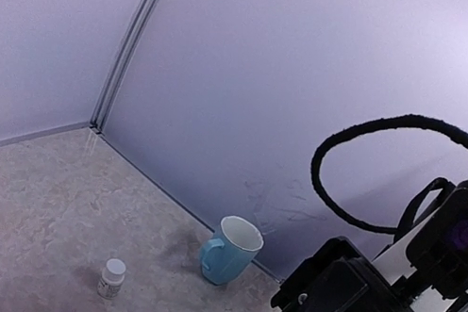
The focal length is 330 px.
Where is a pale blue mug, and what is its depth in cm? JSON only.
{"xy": [228, 255], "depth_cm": 54.0}
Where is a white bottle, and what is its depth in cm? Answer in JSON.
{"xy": [113, 272], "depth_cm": 41.4}
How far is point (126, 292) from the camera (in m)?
0.466
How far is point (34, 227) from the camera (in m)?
0.445
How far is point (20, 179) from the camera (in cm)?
49.4
